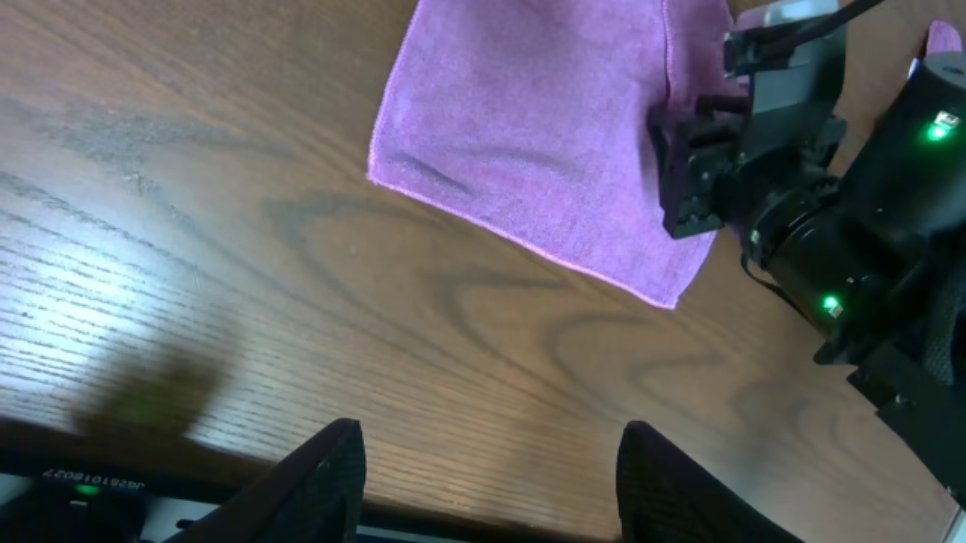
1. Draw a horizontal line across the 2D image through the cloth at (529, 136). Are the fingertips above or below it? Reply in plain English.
The fingertips appear below the cloth at (529, 136) in the 2D image.
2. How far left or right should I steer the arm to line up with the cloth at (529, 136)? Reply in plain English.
Seen from the wrist camera, the cloth at (529, 136) is offset from the fingertips by 3.0 centimeters to the right.
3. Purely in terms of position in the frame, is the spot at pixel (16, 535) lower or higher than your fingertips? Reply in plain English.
The spot at pixel (16, 535) is lower in the frame.
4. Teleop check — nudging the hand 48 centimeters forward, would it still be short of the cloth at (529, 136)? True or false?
False
